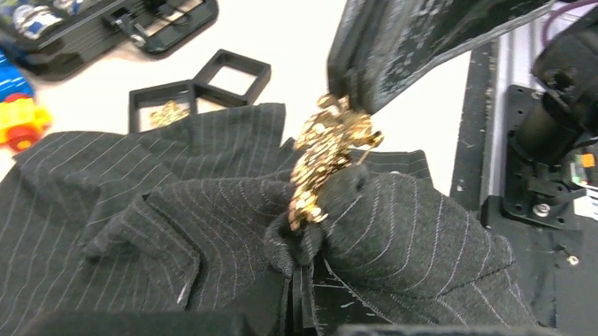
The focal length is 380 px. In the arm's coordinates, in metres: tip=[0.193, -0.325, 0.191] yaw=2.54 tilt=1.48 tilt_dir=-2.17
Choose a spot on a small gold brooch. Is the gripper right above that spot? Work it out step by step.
Small gold brooch: at (338, 129)
Going straight down, the gripper lands at: (299, 249)
Offset right in the picture ~ 0.007 m
Offset up in the picture ~ 0.001 m
Picture right, in the arm's axes = (cos(yaw), sin(yaw)) = (cos(2.54), sin(2.54)) = (-0.824, 0.566)
Picture up, in the arm's axes = (-sin(yaw), cos(yaw)) = (-0.566, -0.824)
Move = offset right * picture right + offset up * picture up = 0.007 * (-0.824, 0.566) + 0.001 * (-0.566, -0.824) = (-0.006, 0.003) m
New position = tip + move = (0.193, -0.325) + (-0.006, 0.003) = (0.187, -0.322) m
Distance to move = sqrt((-0.006)**2 + 0.003**2) = 0.007 m
Lined up (within 0.02 m)? 0.007 < 0.02, so yes
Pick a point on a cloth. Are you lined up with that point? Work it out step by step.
Cloth: at (88, 237)
Going straight down, the gripper lands at: (299, 249)
Offset right in the picture ~ -0.146 m
Offset up in the picture ~ 0.062 m
Picture right, in the arm's axes = (cos(yaw), sin(yaw)) = (cos(2.54), sin(2.54)) = (-0.824, 0.566)
Picture up, in the arm's axes = (-sin(yaw), cos(yaw)) = (-0.566, -0.824)
Move = offset right * picture right + offset up * picture up = -0.146 * (-0.824, 0.566) + 0.062 * (-0.566, -0.824) = (0.085, -0.134) m
New position = tip + move = (0.193, -0.325) + (0.085, -0.134) = (0.278, -0.459) m
Distance to move = sqrt(0.085**2 + (-0.134)**2) = 0.159 m
Lined up (within 0.02 m)? 0.159 >= 0.02, so no
